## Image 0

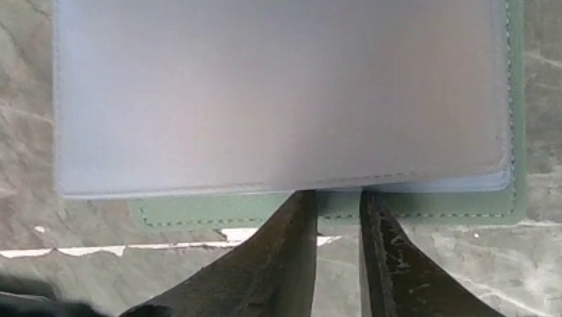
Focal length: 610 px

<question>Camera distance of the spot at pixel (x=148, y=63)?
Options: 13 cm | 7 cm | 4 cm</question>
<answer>13 cm</answer>
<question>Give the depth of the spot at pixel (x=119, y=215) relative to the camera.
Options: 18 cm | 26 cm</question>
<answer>18 cm</answer>
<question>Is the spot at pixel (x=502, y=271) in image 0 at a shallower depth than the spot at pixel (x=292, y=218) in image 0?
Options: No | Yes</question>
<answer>No</answer>
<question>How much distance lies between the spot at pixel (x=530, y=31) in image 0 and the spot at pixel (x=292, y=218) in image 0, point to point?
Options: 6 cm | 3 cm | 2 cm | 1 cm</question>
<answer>6 cm</answer>
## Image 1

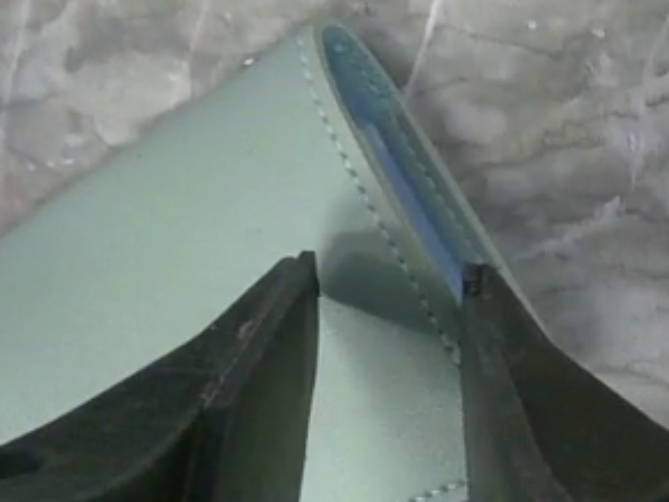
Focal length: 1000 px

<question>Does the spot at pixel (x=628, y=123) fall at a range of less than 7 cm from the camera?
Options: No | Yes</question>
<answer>No</answer>
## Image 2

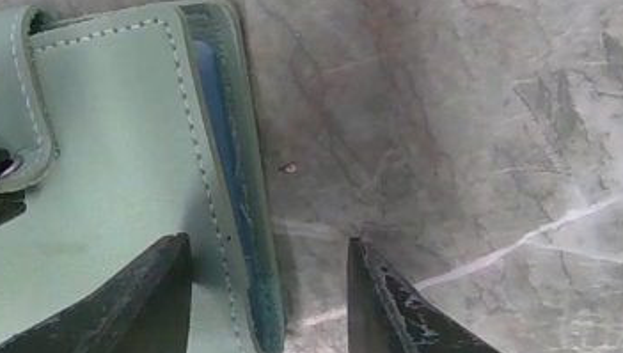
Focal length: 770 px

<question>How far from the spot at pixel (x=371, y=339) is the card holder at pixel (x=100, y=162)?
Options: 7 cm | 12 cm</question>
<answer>7 cm</answer>
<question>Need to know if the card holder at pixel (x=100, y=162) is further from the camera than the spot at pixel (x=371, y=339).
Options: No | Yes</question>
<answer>Yes</answer>
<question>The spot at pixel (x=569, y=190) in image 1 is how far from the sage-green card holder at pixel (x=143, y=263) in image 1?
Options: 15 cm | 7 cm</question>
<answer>7 cm</answer>
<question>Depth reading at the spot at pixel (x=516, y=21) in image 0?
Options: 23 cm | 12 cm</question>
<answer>12 cm</answer>
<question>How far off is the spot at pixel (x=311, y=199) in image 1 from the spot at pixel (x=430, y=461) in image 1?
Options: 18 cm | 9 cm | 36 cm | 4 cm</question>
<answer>4 cm</answer>
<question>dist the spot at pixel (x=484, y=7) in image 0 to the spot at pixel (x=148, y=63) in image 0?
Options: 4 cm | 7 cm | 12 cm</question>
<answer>7 cm</answer>
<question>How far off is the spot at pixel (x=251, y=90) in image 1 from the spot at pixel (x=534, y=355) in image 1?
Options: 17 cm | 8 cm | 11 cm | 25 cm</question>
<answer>8 cm</answer>
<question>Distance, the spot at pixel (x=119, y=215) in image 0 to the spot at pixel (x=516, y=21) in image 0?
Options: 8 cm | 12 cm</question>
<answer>12 cm</answer>
